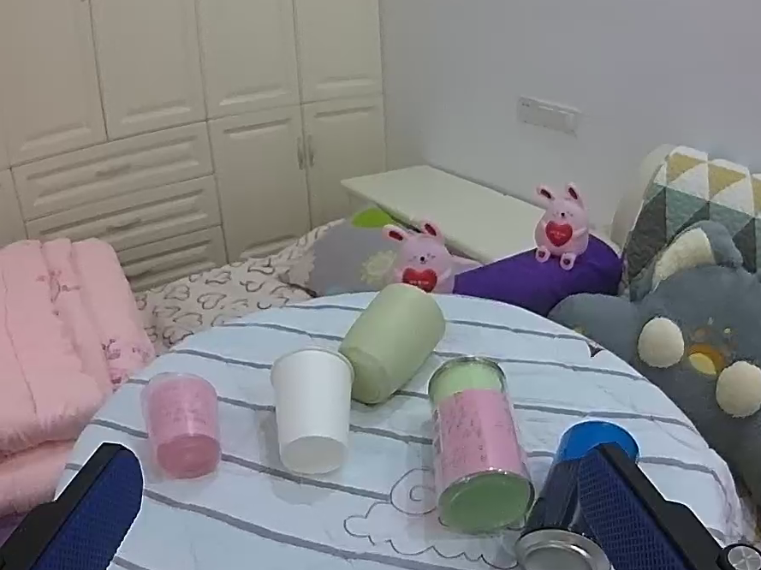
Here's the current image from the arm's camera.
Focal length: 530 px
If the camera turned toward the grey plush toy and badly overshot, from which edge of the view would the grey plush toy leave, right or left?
Left.
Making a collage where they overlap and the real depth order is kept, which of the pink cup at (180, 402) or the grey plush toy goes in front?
The pink cup.
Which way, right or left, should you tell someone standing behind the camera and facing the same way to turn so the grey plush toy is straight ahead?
Right.
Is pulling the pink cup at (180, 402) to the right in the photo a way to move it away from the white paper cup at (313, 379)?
No.
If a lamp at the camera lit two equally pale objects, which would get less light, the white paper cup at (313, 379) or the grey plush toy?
The grey plush toy.
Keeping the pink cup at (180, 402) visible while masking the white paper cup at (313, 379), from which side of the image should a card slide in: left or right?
Right.
